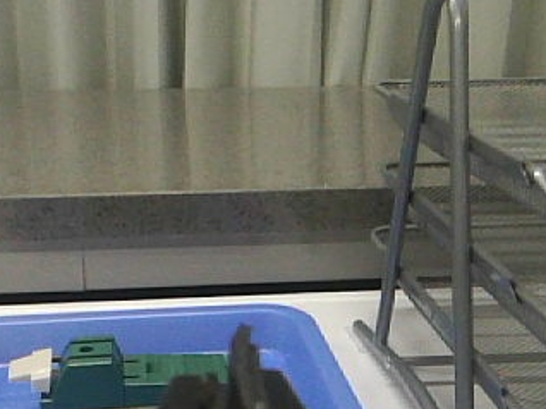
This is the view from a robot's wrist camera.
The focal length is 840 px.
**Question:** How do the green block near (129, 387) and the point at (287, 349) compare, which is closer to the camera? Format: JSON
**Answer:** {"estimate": "green block near (129, 387)"}

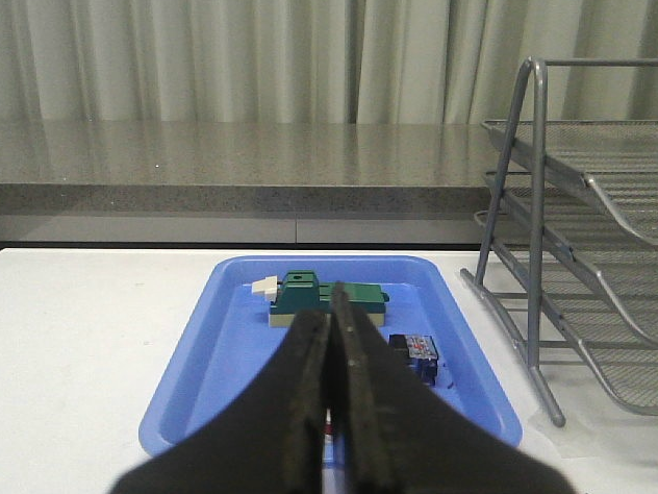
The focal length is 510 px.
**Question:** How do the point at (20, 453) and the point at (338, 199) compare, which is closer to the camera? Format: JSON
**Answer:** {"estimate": "point at (20, 453)"}

